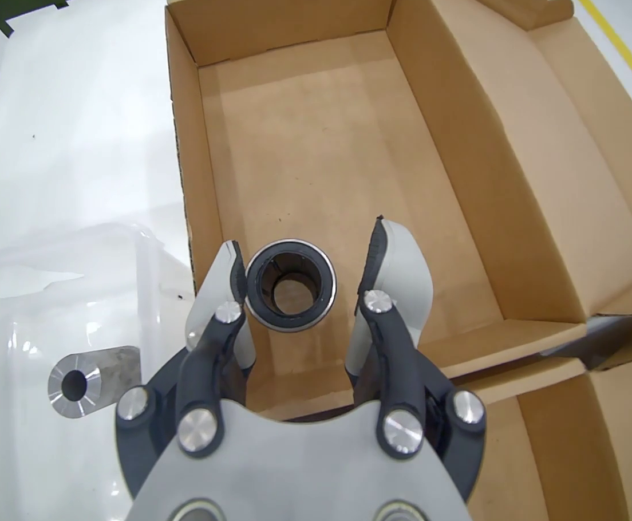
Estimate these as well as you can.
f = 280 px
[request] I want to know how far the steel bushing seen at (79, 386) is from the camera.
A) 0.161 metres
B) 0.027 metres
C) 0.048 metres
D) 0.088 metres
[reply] A)
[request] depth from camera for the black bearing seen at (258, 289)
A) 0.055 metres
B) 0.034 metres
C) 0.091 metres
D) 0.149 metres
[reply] D)
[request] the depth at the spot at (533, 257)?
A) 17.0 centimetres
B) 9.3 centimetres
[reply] A)
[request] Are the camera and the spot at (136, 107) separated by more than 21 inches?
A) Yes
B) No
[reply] B)
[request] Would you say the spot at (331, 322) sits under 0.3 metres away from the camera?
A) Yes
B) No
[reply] A)
